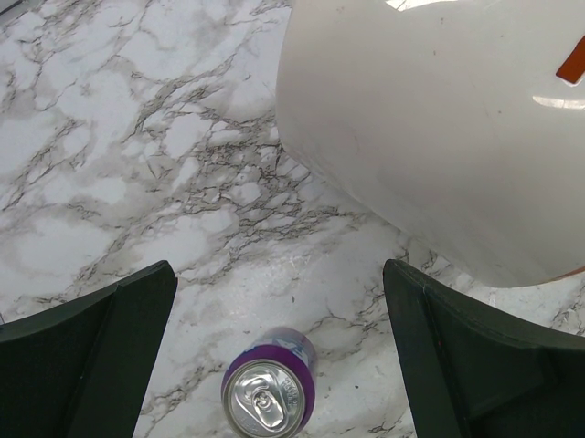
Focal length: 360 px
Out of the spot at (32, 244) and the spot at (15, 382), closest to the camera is the spot at (15, 382).
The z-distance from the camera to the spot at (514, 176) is 14cm.
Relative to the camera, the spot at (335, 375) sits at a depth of 34cm.
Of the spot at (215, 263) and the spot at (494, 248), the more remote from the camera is the spot at (215, 263).
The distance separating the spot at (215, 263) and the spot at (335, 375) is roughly 16cm.
